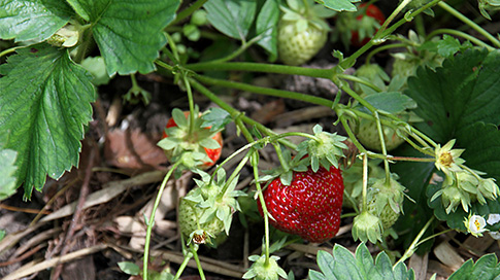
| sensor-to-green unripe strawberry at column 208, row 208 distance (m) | 0.302 |
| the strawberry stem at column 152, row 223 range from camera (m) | 0.303 |
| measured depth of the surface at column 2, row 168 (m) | 0.267 |
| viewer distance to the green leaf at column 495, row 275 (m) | 0.295 |
